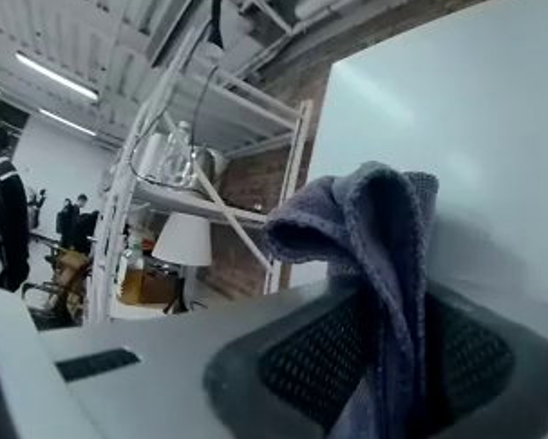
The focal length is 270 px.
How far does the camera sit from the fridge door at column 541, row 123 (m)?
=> 0.072
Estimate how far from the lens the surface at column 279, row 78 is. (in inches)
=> 68.6
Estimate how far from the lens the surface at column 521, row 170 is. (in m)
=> 0.081
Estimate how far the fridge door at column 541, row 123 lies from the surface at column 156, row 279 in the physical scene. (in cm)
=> 125.0
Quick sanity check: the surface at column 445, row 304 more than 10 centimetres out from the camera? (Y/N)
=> N
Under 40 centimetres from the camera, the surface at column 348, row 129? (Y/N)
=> Y
